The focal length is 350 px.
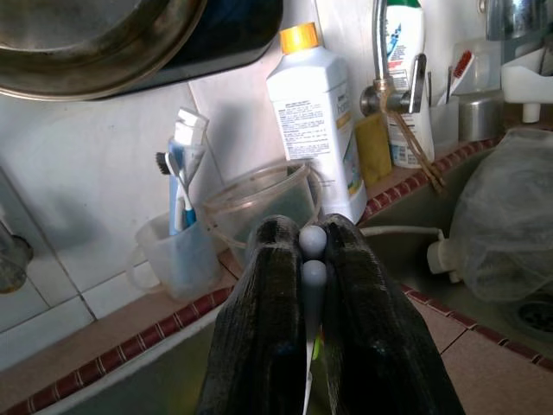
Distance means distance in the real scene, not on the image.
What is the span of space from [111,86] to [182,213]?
0.128 metres

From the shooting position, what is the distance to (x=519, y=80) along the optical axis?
0.536 metres

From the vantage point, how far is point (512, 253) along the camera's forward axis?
16.92 inches

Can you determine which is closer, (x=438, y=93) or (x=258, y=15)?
(x=258, y=15)

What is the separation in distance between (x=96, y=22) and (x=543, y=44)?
27.70 inches

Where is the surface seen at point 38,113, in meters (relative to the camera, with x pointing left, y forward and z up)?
(0.219, 0.315, 0.085)

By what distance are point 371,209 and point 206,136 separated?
0.229m

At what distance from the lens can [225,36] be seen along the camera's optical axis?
34.5 cm

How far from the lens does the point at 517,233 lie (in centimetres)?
43.8

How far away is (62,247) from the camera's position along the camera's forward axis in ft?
1.150

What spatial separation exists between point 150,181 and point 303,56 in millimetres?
212

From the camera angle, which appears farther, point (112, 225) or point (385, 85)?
point (385, 85)

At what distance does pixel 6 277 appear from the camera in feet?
0.888

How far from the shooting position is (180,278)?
14.03 inches

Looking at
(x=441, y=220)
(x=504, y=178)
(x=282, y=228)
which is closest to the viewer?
(x=282, y=228)

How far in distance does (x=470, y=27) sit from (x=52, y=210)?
2.275ft

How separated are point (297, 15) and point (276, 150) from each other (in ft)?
0.554

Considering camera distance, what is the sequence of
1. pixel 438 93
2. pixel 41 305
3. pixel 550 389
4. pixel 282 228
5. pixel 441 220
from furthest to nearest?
1. pixel 438 93
2. pixel 441 220
3. pixel 41 305
4. pixel 550 389
5. pixel 282 228

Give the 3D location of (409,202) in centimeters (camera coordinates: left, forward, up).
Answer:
(-18.4, 48.3, 0.5)

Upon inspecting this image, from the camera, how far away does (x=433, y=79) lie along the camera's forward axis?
586 mm

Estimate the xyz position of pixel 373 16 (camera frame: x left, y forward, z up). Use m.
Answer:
(-0.127, 0.453, 0.250)

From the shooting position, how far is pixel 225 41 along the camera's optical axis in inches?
13.71
